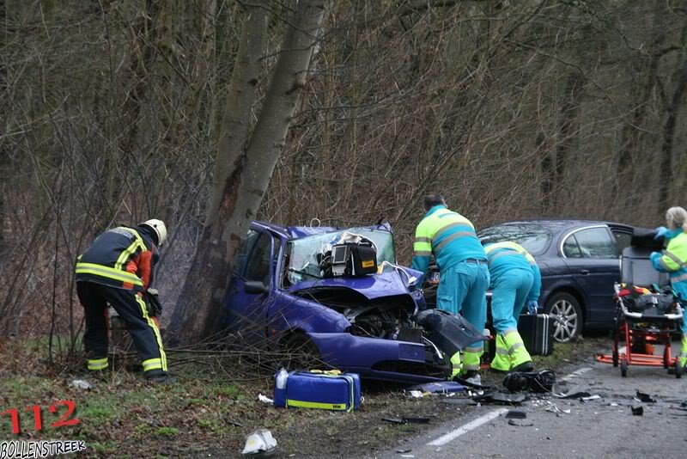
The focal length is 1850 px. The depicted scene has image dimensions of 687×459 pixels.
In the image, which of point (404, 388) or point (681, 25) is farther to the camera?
point (681, 25)

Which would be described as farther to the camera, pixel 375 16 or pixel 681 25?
pixel 681 25

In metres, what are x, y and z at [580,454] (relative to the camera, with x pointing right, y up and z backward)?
(1.74, -1.65, -13.65)

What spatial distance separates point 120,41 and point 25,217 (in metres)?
6.47

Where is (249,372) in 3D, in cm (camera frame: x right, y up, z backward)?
(-98, -149, -1927)

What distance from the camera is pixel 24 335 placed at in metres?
21.2

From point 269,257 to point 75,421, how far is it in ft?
23.0

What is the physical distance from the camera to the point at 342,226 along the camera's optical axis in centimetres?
2827

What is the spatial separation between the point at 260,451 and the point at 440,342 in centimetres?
615

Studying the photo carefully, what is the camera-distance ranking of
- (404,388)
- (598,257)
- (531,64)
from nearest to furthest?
1. (404,388)
2. (598,257)
3. (531,64)

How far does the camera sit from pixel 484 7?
122ft

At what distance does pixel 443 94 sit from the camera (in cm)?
3329

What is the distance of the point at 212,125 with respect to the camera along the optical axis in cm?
2752

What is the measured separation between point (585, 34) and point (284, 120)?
933 inches

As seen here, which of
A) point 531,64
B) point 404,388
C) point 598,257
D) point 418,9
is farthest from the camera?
point 531,64

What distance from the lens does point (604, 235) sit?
92.0 feet

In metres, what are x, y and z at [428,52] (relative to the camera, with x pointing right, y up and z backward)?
(1.47, 3.04, -31.96)

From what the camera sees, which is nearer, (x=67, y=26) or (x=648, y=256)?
(x=648, y=256)

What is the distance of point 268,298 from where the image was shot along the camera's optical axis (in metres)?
19.7

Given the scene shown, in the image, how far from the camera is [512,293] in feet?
69.8

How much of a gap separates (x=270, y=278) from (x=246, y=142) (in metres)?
1.74

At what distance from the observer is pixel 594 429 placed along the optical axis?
610 inches

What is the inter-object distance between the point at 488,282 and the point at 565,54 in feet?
80.7
